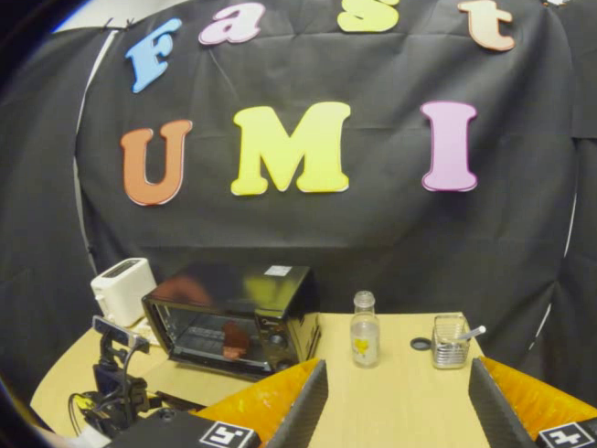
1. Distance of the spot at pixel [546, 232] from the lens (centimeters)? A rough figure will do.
67
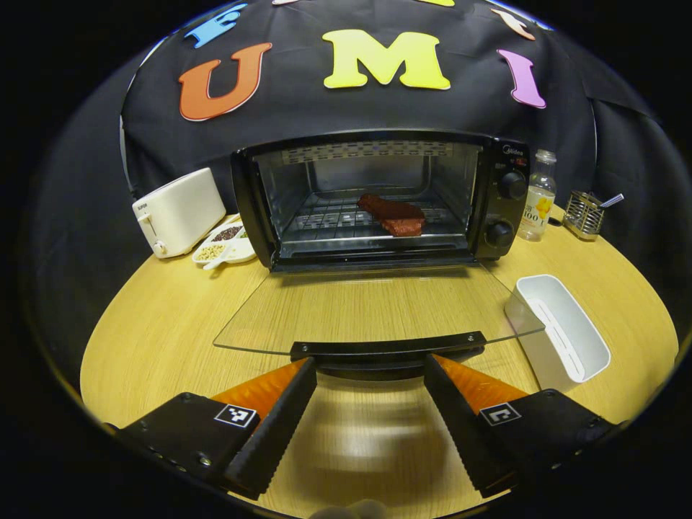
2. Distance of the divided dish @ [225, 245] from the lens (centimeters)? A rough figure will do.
37
